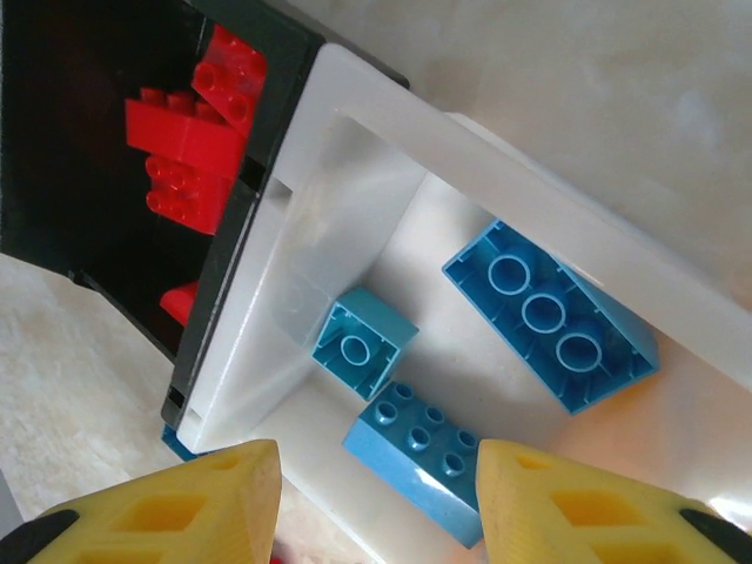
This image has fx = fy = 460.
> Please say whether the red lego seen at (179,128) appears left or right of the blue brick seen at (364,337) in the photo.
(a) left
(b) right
(a) left
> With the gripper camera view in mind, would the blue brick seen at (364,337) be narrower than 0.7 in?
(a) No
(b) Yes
(a) No
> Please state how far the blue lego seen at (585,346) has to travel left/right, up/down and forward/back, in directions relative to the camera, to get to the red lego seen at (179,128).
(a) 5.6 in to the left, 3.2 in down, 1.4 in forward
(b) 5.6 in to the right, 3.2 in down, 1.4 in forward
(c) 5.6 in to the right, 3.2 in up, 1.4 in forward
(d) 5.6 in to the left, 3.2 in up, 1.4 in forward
(d) 5.6 in to the left, 3.2 in up, 1.4 in forward
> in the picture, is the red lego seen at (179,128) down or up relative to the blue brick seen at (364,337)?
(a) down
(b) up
(b) up
